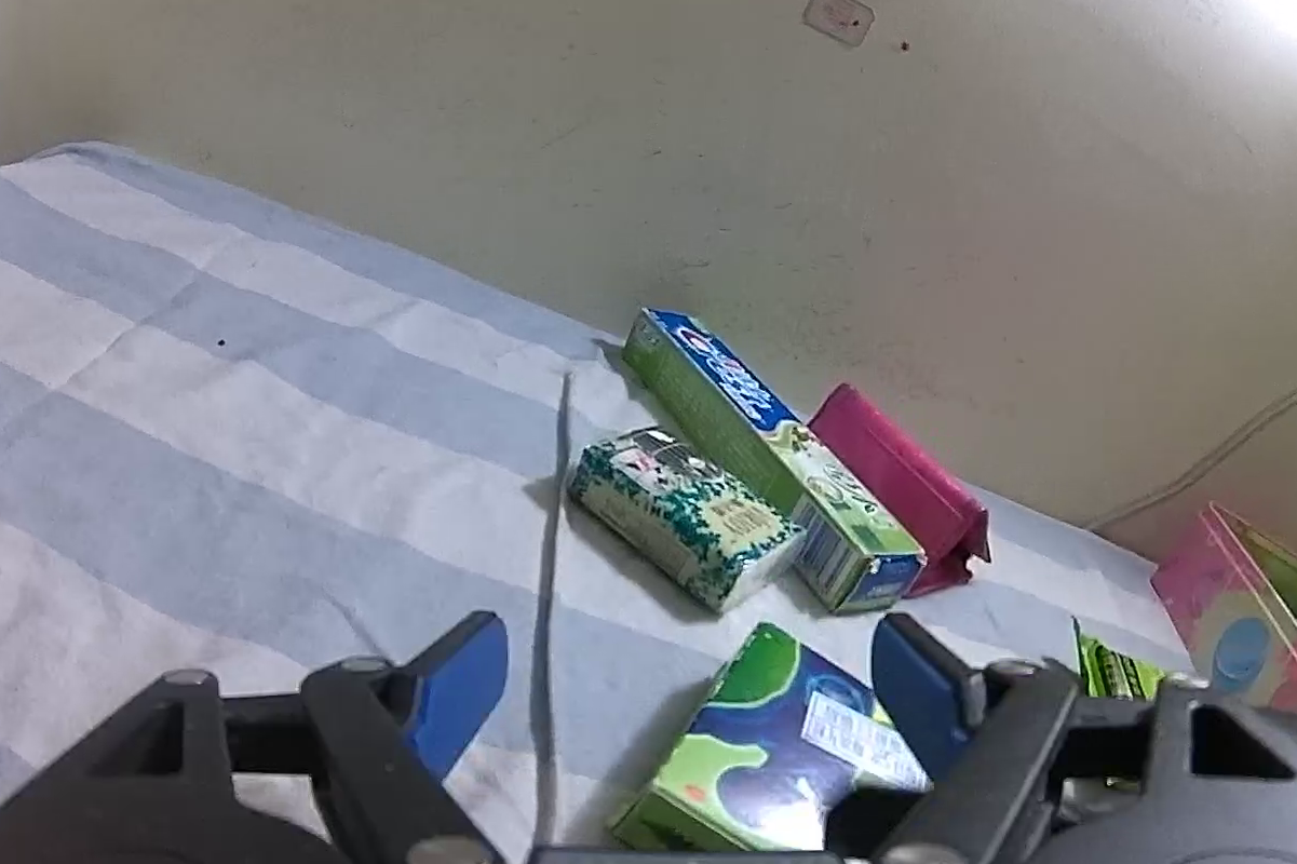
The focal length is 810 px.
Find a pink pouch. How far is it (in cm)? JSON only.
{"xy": [905, 491], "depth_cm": 36.4}
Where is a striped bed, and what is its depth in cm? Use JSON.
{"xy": [165, 393], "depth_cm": 25.3}
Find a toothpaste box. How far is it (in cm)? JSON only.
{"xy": [770, 454], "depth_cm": 35.0}
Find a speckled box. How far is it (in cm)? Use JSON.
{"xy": [683, 518], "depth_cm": 28.4}
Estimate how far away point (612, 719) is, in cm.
22.7
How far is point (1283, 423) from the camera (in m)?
0.50
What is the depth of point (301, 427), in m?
0.27
